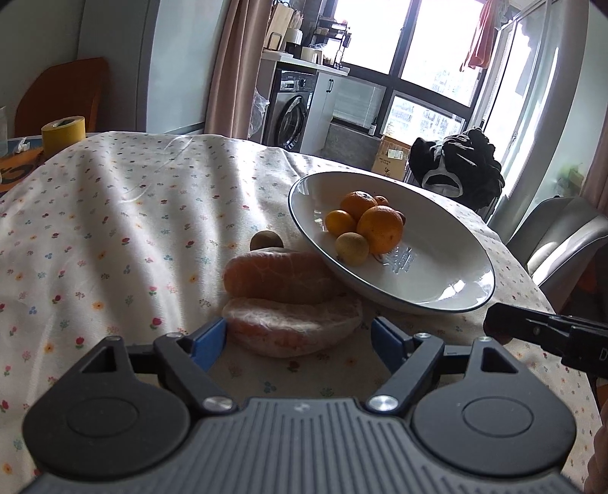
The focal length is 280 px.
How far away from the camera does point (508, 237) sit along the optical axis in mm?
1029

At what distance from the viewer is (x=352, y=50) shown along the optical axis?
220.4 centimetres

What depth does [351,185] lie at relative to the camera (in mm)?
309

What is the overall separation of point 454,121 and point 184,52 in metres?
2.419

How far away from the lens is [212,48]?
2.751 feet

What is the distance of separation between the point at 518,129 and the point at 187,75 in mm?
1562

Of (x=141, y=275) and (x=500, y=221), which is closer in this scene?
(x=141, y=275)

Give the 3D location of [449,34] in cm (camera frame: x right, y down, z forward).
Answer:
(134.3, -197.3, 168.2)

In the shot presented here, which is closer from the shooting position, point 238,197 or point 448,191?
point 238,197

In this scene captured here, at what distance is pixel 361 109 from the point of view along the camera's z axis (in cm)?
249.8

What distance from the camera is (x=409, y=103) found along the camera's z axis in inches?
90.12

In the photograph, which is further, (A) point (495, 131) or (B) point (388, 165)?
(B) point (388, 165)

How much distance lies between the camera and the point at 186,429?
0.154ft

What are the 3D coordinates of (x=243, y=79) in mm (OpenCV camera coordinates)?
(-238, -743, 1023)

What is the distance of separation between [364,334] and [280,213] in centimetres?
14.7

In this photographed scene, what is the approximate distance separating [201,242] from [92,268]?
0.092m

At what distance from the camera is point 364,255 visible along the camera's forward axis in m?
0.228

